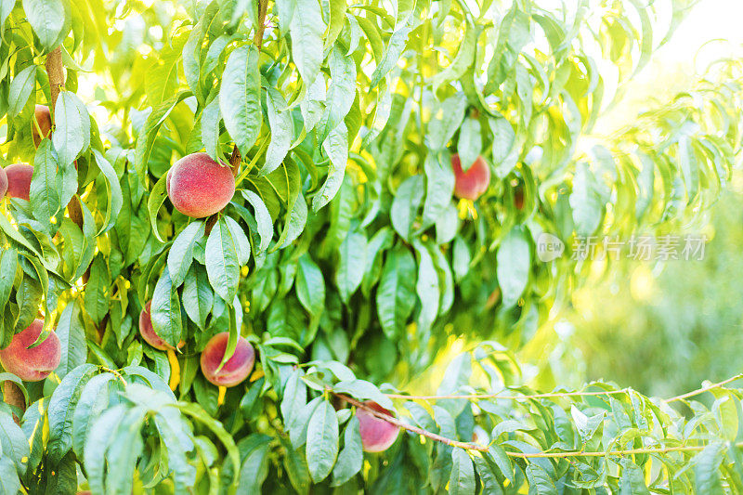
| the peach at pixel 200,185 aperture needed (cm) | 6.7 |
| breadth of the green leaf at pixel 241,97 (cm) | 3.6 |
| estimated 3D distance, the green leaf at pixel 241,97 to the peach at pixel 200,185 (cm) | 10.5 |
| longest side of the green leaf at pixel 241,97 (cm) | 9.5 |
